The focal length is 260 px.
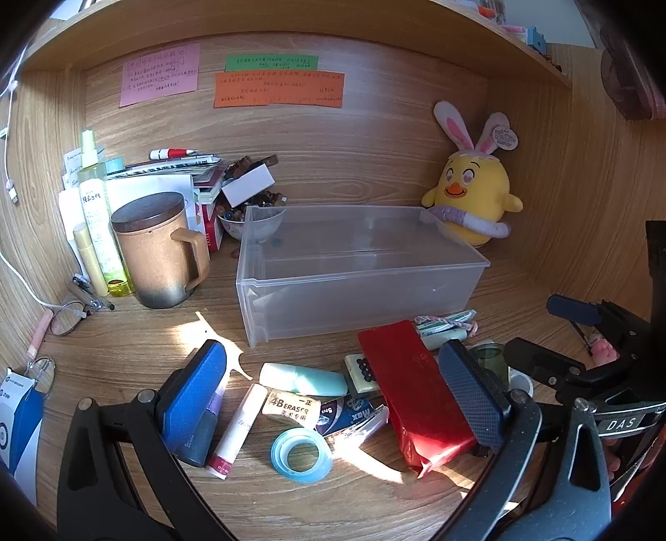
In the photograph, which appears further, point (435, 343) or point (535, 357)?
point (435, 343)

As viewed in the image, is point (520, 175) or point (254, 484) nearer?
point (254, 484)

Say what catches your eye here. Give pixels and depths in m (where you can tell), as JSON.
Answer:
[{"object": "storage bin", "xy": [358, 266]}, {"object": "mug", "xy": [160, 254], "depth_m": 0.213}, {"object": "red pouch", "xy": [412, 391], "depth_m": 0.168}, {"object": "desk", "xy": [137, 333], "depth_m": 0.214}]

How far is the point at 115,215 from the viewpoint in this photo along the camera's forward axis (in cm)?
19.4

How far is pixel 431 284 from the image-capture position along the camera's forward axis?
241 millimetres

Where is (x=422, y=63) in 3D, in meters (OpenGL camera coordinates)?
(0.162, 0.380, -0.335)

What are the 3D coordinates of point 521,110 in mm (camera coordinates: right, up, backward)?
(353, 301, -313)

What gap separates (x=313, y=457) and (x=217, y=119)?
44.6 centimetres

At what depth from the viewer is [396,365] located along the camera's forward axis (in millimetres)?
189

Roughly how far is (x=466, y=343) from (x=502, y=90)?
0.49m

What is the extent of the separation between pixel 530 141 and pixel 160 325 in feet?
2.06

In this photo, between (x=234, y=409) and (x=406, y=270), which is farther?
(x=406, y=270)

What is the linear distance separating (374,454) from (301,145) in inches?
16.74

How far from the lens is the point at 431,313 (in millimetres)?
275

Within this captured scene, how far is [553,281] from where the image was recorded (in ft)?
1.06

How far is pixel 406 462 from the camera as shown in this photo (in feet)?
0.47

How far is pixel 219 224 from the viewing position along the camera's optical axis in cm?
35.3

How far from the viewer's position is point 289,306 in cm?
21.0
